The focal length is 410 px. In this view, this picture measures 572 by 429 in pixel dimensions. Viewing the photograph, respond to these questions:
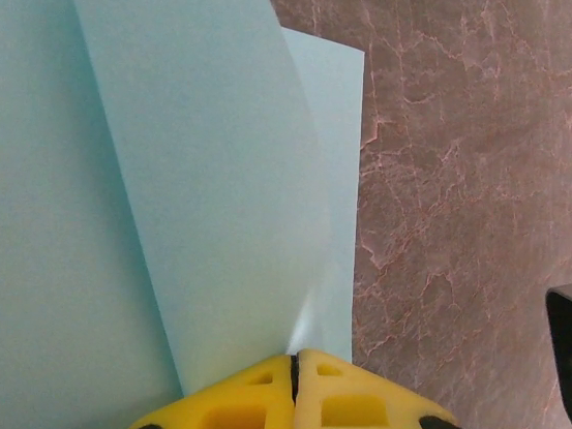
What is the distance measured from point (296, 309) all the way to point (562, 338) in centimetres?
7.0

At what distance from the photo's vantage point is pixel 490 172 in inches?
6.59

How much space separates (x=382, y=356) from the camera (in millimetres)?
122

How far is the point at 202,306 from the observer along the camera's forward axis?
7.6 cm

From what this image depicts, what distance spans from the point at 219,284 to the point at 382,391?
3.5 centimetres

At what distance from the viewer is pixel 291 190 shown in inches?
3.50

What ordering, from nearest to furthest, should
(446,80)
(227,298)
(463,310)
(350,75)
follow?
1. (227,298)
2. (350,75)
3. (446,80)
4. (463,310)

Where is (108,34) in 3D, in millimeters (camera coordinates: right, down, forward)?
(-26, -27, 61)

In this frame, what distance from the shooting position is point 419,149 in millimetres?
128

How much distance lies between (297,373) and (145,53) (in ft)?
0.206

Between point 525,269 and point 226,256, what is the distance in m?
0.193

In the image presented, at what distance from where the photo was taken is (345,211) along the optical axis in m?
0.105

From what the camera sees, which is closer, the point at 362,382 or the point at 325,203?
the point at 362,382

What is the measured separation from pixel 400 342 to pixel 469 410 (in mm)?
76

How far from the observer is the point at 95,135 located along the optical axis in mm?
63

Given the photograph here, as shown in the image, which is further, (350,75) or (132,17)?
(350,75)

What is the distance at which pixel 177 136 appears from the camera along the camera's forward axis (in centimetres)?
7.0

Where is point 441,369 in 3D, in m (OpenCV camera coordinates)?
(0.059, 0.059, 0.151)

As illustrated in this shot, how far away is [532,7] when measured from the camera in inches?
7.33

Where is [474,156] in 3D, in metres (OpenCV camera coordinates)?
(0.073, -0.022, 0.156)

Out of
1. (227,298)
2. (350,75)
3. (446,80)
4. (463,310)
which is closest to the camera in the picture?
(227,298)

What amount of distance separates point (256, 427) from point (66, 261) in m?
0.043

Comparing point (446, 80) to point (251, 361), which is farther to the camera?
point (446, 80)
